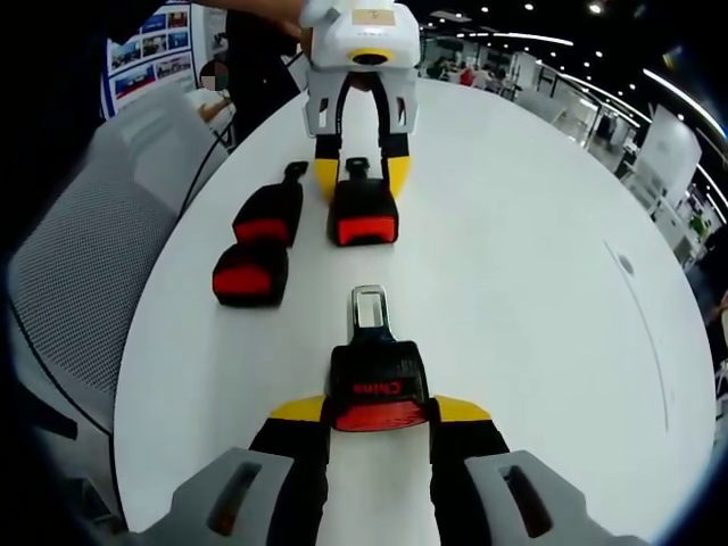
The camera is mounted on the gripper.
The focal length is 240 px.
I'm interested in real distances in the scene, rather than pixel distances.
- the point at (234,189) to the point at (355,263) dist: 20.4 cm
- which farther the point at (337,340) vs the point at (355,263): the point at (355,263)
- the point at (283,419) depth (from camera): 7.8 cm
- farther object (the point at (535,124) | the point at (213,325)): the point at (535,124)
